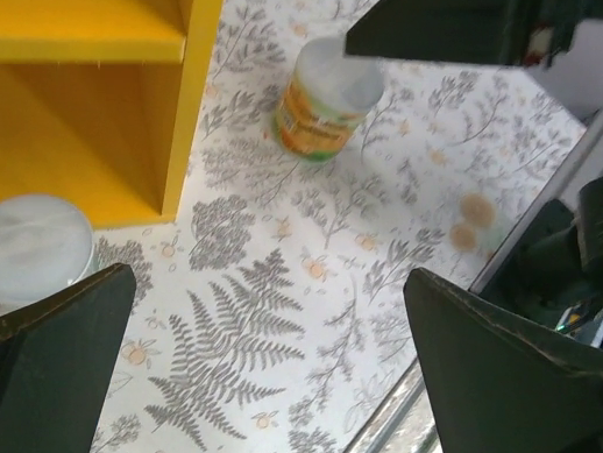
**Against the short white-lidded can seen at (30, 245), is the pale-lidded can seen at (333, 90) positioned right or left in this shot?
a. right b. left**
a.

**In the picture, does the path from the pale-lidded can seen at (333, 90) to the short white-lidded can seen at (30, 245) go down or up?
a. up b. down**
b.

**Is 13 cm of forward travel enough to carry the fingertips beyond the point where they line up with the short white-lidded can seen at (30, 245)?
a. Yes b. No**
a.

